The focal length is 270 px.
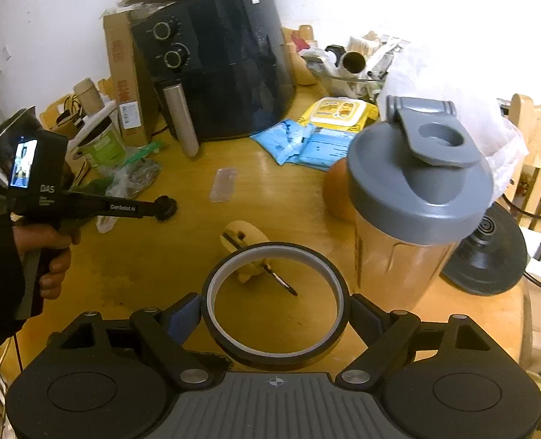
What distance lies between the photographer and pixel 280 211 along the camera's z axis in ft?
1.187

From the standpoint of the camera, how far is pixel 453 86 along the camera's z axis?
27.2 centimetres

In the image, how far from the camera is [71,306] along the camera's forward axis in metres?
0.332

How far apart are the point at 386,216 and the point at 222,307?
0.220m

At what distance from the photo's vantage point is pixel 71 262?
39.3 centimetres

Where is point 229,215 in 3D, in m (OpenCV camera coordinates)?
(-0.056, -0.006, 0.377)

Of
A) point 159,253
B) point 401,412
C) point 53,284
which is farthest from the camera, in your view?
point 159,253

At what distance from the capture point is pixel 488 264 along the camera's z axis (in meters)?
0.229

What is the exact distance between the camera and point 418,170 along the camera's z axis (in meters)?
0.107

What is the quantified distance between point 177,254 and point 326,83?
0.376 m

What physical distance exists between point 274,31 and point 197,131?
0.778 ft

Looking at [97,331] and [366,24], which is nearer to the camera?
[97,331]

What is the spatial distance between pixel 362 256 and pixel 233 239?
15.3cm

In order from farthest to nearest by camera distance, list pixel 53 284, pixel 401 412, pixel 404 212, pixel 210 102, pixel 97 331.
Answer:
pixel 210 102 > pixel 53 284 > pixel 404 212 > pixel 97 331 > pixel 401 412

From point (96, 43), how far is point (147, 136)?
2.207 ft

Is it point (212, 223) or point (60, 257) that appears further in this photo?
point (212, 223)

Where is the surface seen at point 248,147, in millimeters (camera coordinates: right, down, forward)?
(-39, -129, 478)

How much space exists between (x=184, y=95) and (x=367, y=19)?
477 mm

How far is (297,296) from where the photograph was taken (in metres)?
0.280

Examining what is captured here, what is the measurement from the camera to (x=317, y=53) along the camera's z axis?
0.378m

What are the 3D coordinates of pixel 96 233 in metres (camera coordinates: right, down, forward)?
(-0.311, 0.022, 0.423)

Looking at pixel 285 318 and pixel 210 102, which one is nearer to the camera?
pixel 285 318

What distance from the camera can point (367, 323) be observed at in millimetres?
105
